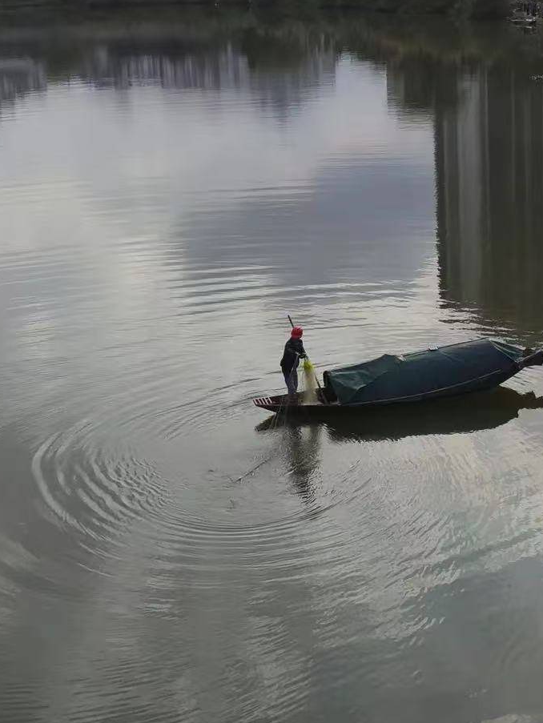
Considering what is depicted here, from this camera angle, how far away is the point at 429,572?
415 inches

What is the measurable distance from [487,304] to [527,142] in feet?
45.9

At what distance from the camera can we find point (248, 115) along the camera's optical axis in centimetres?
3679

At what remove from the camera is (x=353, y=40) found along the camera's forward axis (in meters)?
60.5

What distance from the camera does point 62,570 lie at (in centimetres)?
1072

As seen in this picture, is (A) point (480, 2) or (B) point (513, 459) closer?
(B) point (513, 459)

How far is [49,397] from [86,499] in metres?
2.73

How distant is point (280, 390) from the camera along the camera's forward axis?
14131 mm

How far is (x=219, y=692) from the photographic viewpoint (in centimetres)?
923

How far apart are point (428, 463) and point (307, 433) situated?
1.41m

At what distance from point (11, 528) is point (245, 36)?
58.4 meters

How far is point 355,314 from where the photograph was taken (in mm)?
16609

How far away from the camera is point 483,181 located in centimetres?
2558

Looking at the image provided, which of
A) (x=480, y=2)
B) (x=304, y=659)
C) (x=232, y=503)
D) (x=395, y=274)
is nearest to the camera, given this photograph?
(x=304, y=659)

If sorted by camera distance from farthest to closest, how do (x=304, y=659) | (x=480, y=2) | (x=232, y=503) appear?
1. (x=480, y=2)
2. (x=232, y=503)
3. (x=304, y=659)

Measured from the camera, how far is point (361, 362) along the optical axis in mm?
13782

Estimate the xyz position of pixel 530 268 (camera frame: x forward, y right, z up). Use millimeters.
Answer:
(19018, 4265, 1533)

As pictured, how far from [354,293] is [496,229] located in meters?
4.99

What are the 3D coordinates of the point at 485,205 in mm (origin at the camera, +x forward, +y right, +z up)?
(23280, 4342, 3162)

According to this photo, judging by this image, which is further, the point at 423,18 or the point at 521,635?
the point at 423,18

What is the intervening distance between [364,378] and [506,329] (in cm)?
372

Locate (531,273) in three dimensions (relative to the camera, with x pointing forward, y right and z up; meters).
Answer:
(18.75, 4.22, 1.43)

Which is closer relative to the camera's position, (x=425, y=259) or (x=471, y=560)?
(x=471, y=560)
